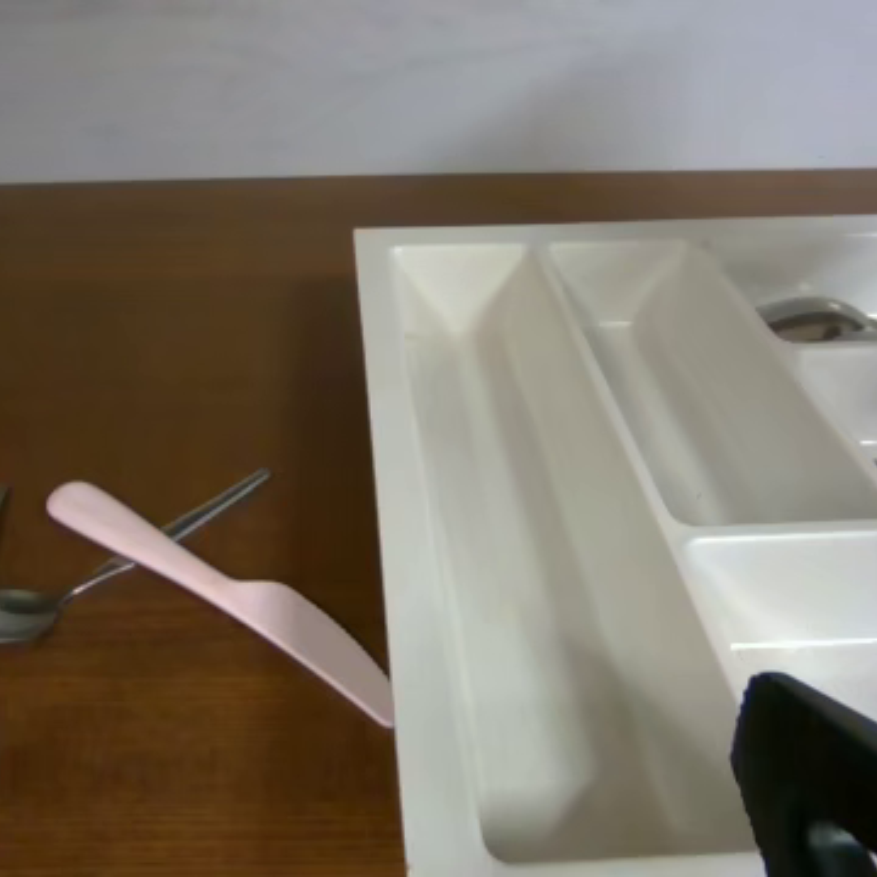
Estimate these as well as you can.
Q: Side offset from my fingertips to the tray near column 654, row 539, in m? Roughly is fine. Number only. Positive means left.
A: -0.09
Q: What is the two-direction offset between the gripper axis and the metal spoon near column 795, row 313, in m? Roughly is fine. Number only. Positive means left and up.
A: -0.23, -0.05
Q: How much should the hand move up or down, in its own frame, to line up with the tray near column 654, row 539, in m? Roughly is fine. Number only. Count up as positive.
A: -0.07
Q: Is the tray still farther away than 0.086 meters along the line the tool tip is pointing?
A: Yes.
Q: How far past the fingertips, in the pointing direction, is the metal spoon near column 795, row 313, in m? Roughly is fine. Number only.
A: 0.35
